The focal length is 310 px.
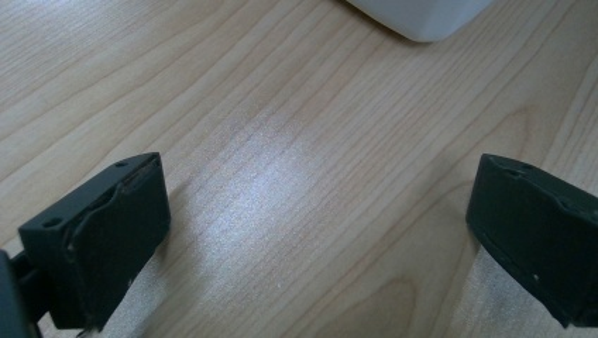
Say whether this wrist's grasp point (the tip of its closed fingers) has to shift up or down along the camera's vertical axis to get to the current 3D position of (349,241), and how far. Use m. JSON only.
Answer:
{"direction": "down", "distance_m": 0.021}

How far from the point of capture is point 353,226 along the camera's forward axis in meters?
0.099

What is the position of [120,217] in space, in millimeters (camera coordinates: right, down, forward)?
(-40, 11, 68)

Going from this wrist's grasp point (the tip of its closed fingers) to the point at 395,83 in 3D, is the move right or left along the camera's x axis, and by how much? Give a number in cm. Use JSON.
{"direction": "right", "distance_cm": 2.8}

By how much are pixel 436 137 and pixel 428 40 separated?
0.039 metres

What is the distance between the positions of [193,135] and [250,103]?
0.024 metres

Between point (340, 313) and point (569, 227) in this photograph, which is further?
point (340, 313)

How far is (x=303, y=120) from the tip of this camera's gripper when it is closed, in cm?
2.2

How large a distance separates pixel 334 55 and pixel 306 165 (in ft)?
0.167

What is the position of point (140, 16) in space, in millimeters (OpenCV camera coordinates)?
(-69, -67, 132)

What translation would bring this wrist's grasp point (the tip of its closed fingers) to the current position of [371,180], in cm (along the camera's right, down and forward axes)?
(1.5, 0.2, -0.6)

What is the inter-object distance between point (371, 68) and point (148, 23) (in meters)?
0.097

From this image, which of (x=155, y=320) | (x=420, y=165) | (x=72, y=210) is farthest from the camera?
(x=420, y=165)

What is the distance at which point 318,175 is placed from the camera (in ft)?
0.347

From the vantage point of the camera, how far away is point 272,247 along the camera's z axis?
0.096 metres

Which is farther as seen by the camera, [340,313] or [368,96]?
[368,96]

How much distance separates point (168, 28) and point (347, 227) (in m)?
0.110

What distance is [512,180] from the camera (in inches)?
2.85

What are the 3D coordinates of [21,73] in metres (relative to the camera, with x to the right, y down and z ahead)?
(-0.108, -0.037, 0.118)

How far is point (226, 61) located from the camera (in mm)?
124

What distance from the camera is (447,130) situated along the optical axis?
0.374ft

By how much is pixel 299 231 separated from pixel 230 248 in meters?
0.022

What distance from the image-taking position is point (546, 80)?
0.124m

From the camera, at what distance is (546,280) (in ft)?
0.216

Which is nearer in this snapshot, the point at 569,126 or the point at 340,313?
the point at 340,313

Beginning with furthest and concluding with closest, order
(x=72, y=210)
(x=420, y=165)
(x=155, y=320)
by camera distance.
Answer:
(x=420, y=165), (x=155, y=320), (x=72, y=210)

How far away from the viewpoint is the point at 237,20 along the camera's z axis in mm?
132
